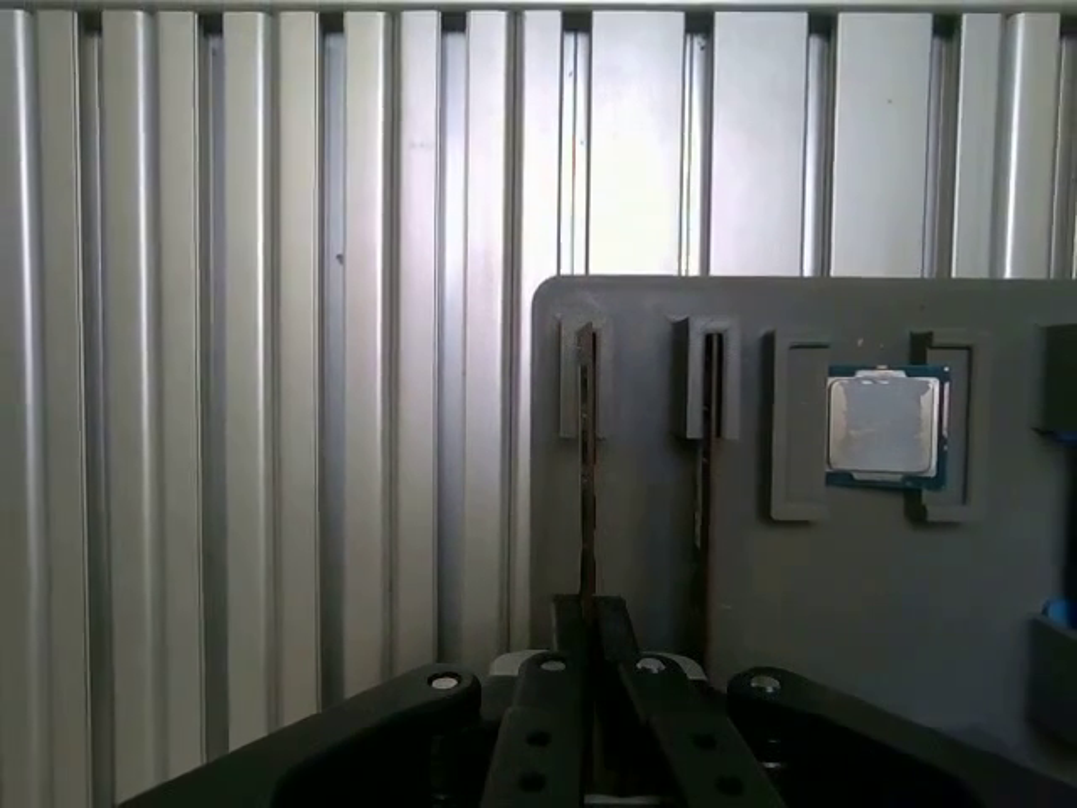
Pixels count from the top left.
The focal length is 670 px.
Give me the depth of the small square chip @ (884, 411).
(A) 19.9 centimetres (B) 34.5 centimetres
(A) 19.9 centimetres
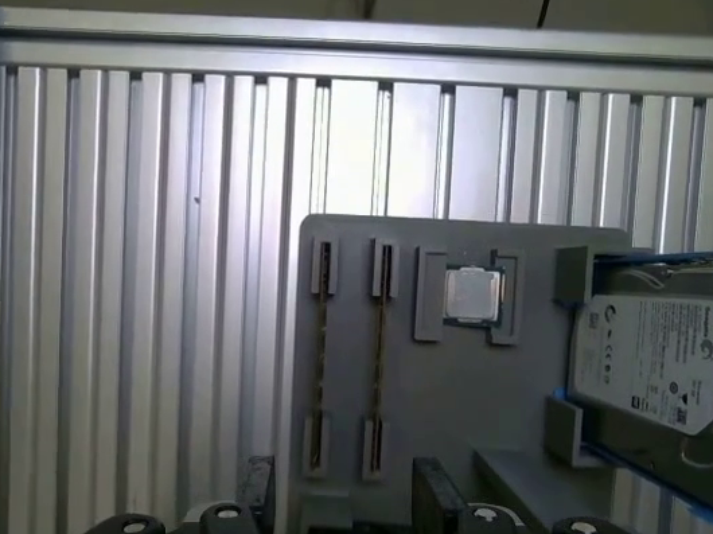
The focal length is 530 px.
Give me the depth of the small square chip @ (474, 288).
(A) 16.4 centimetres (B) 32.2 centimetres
(B) 32.2 centimetres
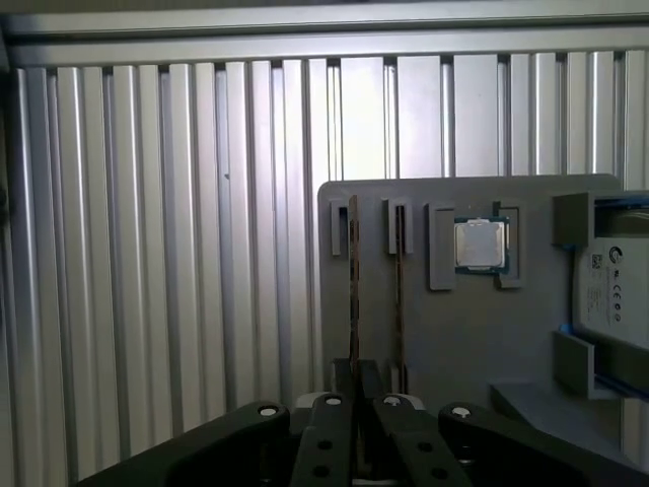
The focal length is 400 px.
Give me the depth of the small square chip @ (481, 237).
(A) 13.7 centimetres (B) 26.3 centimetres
(B) 26.3 centimetres
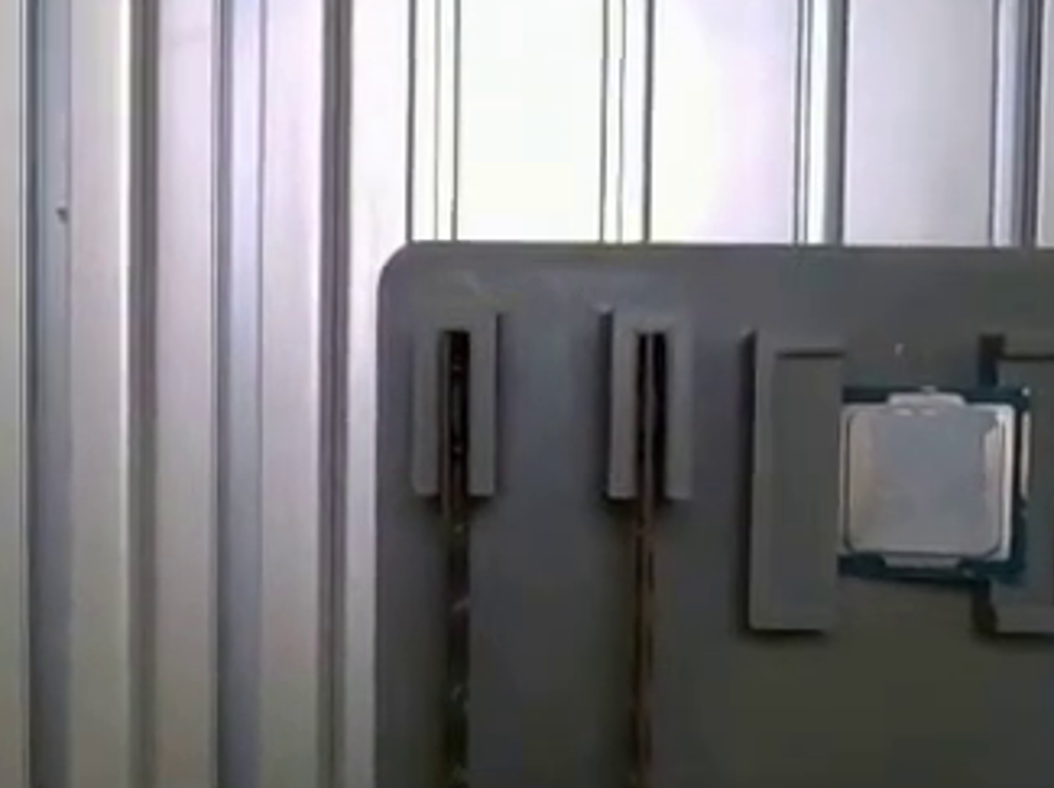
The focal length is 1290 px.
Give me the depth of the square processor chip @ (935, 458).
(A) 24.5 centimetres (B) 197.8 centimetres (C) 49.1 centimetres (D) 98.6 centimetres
(A) 24.5 centimetres
